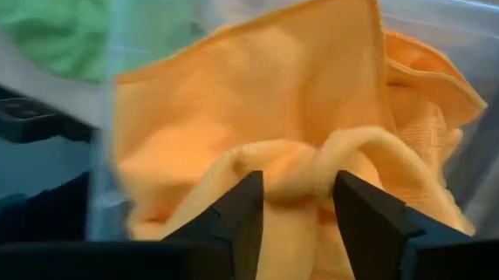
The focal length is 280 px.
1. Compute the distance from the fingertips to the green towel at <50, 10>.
Roughly 12.3 inches.
